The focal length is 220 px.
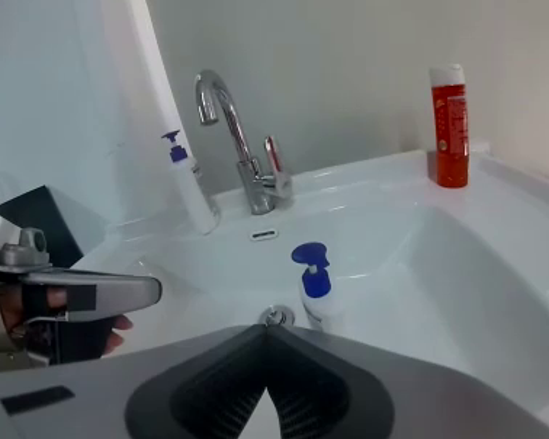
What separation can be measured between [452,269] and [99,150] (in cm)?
81.3

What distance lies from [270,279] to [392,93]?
0.531 metres

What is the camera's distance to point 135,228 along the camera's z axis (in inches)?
20.97

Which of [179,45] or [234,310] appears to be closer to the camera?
[234,310]

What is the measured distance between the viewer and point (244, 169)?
39.1cm

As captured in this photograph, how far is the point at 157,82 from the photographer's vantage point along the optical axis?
495 mm

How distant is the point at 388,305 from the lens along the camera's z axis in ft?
1.031

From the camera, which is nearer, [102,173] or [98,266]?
[98,266]

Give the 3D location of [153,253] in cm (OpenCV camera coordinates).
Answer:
(-26.1, 7.5, 43.6)

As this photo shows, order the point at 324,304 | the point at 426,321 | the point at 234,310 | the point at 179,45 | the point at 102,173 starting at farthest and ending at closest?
1. the point at 102,173
2. the point at 179,45
3. the point at 234,310
4. the point at 426,321
5. the point at 324,304

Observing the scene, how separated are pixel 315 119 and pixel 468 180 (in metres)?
0.370

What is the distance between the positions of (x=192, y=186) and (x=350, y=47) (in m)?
0.492

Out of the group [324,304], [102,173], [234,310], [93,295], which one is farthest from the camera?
[102,173]

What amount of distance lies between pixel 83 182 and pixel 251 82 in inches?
23.20

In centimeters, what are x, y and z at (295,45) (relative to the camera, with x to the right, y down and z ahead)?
(5.2, -42.2, 44.6)

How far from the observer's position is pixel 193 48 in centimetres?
46.9

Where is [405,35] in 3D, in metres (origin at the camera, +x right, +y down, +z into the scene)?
(0.328, -0.453, 0.395)

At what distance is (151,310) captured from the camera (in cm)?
40.7

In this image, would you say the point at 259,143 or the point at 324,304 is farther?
the point at 259,143

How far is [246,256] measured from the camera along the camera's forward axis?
16.55 inches

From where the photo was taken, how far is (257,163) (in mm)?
391

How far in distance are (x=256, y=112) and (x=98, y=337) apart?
1.804 feet

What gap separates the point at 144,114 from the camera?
476 mm
